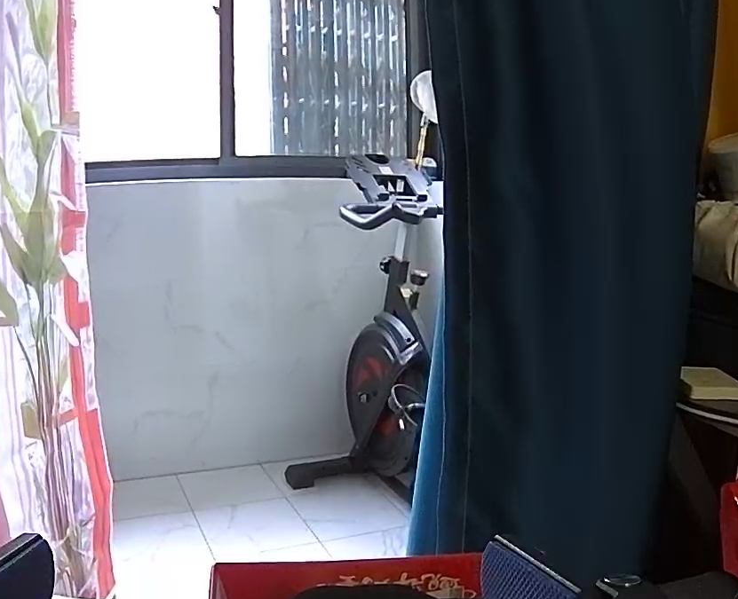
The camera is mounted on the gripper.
From where this photo was taken, how far away is the surface at (x=5, y=493) (feet)? 2.4
From where this photo was taken, how far away is the surface at (x=469, y=244) (feet)? 2.2
From where this photo was taken, how far away is the surface at (x=388, y=74) (feet)? 8.3
From where this photo was taken, how far away is the surface at (x=317, y=155) (feet)? 7.7
From where this photo was taken, how far away is the surface at (x=233, y=7) (feet)? 7.2
From where this photo was taken, how far away is the surface at (x=361, y=62) (feet)? 8.1
20 feet — is the surface at (x=328, y=280) closer than that to the camera? Yes.
